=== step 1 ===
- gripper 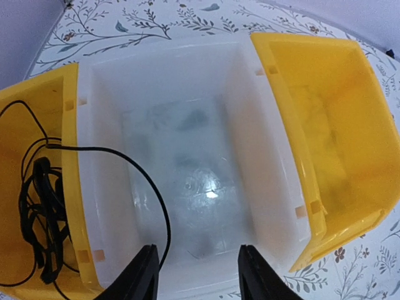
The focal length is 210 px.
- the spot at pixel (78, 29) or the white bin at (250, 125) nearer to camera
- the white bin at (250, 125)
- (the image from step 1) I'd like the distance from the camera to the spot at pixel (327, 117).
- 0.205 m
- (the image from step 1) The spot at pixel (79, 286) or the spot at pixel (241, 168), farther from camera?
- the spot at pixel (241, 168)
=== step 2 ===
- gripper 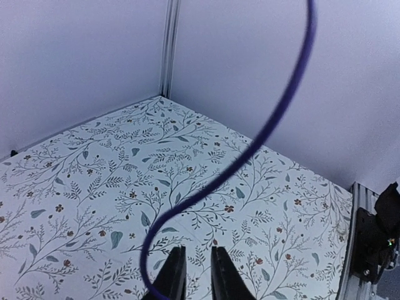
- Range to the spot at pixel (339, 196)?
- 0.448 m
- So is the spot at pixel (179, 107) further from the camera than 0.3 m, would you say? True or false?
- true
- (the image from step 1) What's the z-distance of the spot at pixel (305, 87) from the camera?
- 0.204 m
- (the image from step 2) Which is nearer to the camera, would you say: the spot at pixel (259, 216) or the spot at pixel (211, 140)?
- the spot at pixel (259, 216)
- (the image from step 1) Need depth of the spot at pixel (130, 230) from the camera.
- 0.147 m
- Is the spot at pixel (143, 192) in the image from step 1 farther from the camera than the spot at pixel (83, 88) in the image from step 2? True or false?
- false
